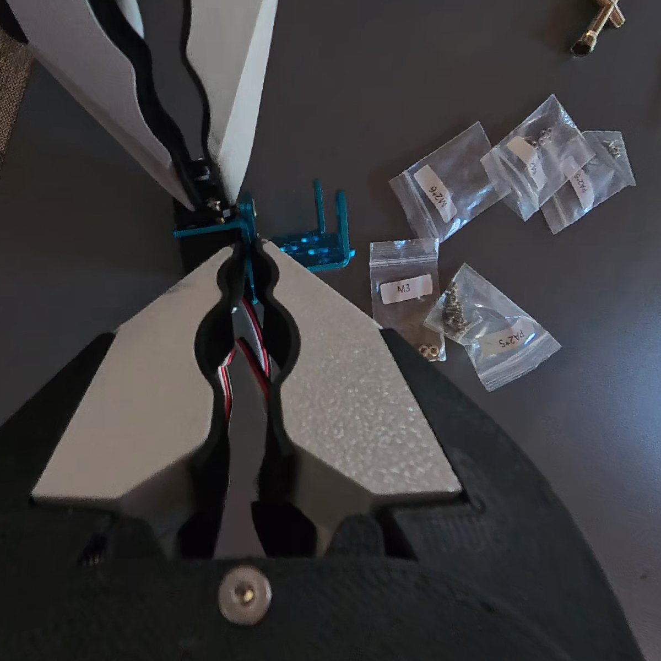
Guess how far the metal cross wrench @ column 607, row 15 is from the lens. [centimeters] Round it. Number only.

25

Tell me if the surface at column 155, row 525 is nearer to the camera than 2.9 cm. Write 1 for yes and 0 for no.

0

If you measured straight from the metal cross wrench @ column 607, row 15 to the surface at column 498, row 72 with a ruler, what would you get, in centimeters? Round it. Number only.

7

